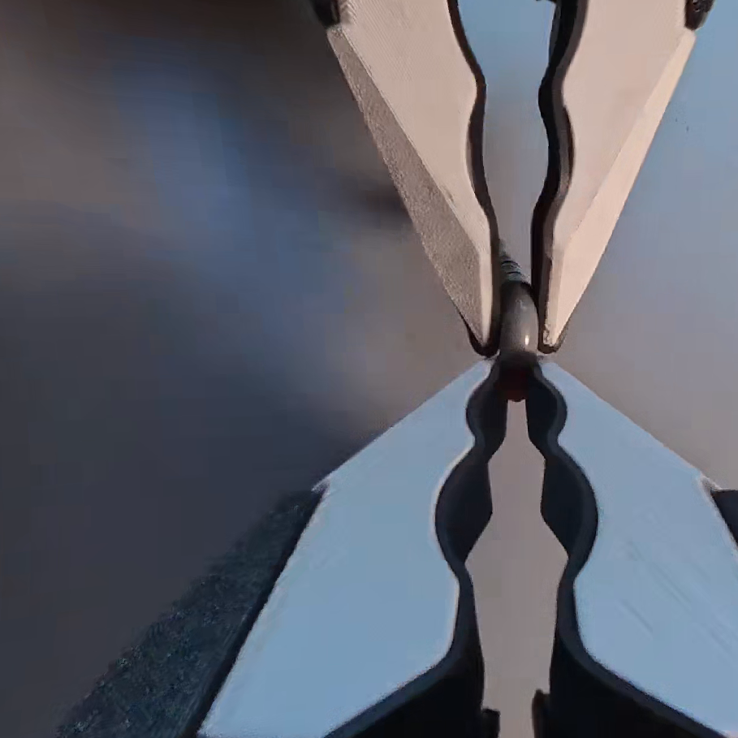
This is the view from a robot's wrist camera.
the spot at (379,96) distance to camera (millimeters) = 121
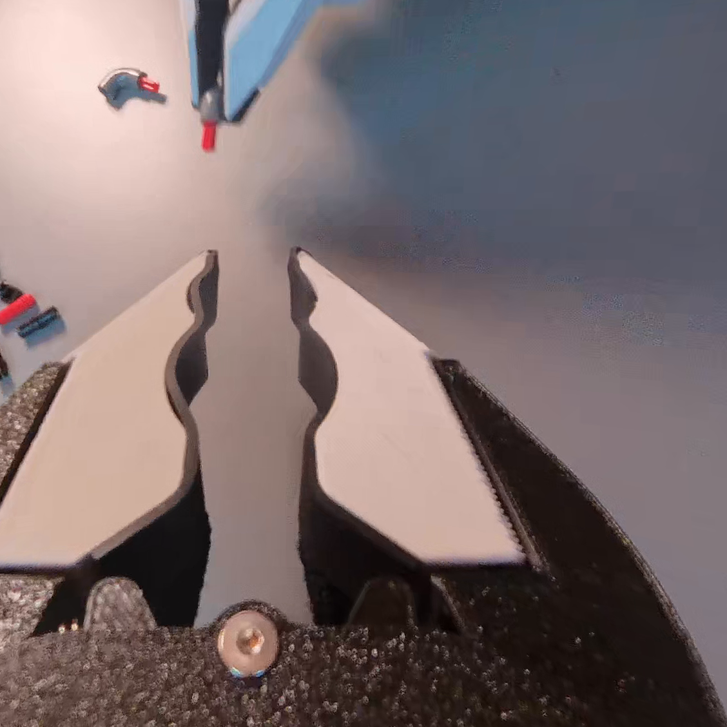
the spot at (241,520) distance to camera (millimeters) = 163
